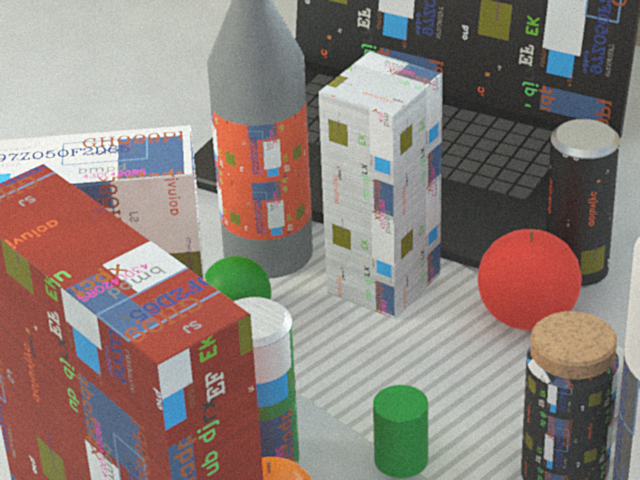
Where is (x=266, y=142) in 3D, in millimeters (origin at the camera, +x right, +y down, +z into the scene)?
(-42, -76, 1301)

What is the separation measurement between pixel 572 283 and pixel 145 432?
0.471 meters

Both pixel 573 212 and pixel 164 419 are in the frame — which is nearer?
pixel 164 419

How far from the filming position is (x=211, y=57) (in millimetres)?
1290

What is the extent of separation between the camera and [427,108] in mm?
1261

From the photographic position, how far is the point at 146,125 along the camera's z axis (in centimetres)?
158.0

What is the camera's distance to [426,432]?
1174mm

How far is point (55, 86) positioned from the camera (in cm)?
164.4

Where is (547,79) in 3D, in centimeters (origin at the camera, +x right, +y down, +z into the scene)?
(20.8, -14.7, 152.5)

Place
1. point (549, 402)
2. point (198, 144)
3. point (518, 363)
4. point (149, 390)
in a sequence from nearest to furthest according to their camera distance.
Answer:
1. point (149, 390)
2. point (549, 402)
3. point (518, 363)
4. point (198, 144)

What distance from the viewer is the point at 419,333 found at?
4.316ft

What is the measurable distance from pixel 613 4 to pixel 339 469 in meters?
0.522

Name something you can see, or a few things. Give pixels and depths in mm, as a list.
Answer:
- can (583, 193): 1295 mm
- jar (569, 398): 1096 mm

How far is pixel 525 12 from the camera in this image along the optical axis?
4.957 ft

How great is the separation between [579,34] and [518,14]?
6.0cm

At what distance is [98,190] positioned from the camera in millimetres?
1148

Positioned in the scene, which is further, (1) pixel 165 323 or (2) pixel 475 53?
(2) pixel 475 53

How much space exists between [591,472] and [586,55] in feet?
1.599
